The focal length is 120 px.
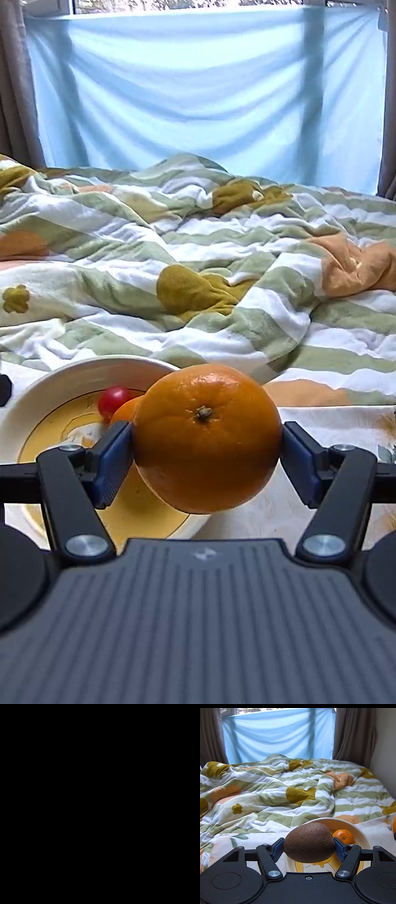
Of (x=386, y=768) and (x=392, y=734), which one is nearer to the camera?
(x=392, y=734)

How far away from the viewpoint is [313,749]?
1290mm

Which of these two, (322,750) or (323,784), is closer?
(323,784)

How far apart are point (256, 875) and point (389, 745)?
123.8 cm

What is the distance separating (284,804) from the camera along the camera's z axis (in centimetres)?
65.0

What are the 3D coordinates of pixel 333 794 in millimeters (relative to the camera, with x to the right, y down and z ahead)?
(224, -74, 719)

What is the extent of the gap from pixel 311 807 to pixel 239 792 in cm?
51.3

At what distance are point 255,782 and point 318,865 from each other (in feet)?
2.329

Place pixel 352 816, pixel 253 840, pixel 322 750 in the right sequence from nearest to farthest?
pixel 253 840 < pixel 352 816 < pixel 322 750

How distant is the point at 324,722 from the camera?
3.474 feet

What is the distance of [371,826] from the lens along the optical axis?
30.7 cm

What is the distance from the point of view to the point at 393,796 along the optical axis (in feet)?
2.590

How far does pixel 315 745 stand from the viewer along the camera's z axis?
1.252 meters

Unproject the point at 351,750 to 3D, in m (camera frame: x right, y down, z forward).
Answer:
(0.596, -0.645, 1.126)

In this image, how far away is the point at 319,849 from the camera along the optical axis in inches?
4.41

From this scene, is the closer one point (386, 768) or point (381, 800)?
point (381, 800)

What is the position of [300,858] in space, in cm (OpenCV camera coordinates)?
(0.2, 5.6, 11.7)

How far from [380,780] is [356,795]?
21.62 inches

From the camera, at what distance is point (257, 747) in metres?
1.215

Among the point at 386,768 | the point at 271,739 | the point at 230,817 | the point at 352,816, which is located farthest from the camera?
the point at 271,739

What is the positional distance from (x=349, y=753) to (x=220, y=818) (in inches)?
53.40

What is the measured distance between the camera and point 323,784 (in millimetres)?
686

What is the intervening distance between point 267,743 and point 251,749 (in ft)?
0.670
